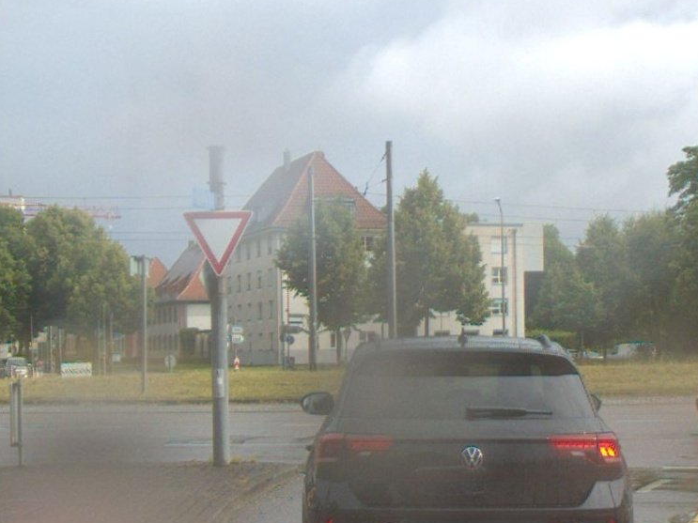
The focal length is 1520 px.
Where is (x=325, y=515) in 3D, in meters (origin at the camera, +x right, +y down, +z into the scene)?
(-0.12, 1.22, 7.56)

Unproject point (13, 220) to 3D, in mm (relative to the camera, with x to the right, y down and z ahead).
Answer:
(-1744, -205, 7949)

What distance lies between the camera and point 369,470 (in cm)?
756

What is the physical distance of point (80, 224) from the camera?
58.7 feet

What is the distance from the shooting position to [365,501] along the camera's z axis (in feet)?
24.8

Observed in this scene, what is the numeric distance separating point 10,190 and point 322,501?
2.19 meters

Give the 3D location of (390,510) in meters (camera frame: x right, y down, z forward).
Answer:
(0.21, 1.19, 7.57)

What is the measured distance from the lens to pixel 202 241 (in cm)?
1809

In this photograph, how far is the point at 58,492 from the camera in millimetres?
14876

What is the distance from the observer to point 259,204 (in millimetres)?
18098

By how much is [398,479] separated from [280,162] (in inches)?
429

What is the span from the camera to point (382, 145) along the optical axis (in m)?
18.2

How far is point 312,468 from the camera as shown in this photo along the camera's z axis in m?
7.54

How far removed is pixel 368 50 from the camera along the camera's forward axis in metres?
17.9
